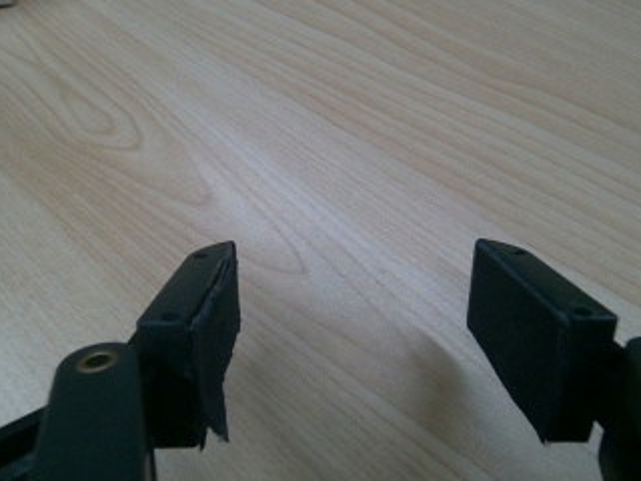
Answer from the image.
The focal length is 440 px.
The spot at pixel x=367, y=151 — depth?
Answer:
16 cm
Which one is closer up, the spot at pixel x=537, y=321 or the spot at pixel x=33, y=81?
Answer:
The spot at pixel x=537, y=321
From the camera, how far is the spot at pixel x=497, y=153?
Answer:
16 cm
